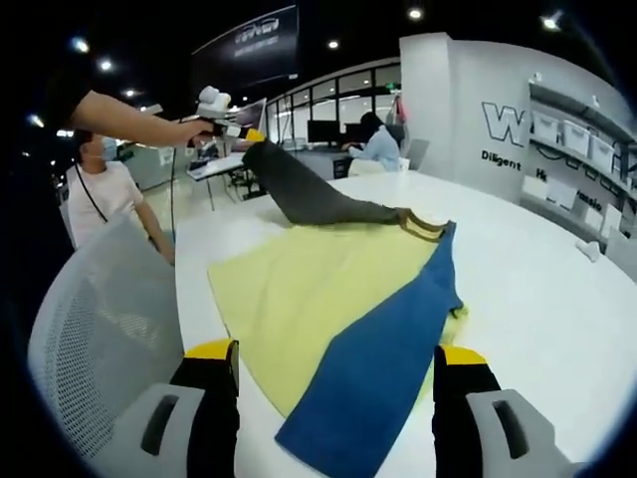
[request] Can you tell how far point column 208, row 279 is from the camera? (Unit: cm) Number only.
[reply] 30.9
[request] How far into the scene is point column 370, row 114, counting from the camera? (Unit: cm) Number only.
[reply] 186.9
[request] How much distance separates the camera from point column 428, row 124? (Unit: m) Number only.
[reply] 2.045
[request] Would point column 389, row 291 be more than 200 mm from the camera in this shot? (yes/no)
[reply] yes
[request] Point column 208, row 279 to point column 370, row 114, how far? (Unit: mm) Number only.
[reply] 2245
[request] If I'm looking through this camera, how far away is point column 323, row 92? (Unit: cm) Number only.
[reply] 399.2
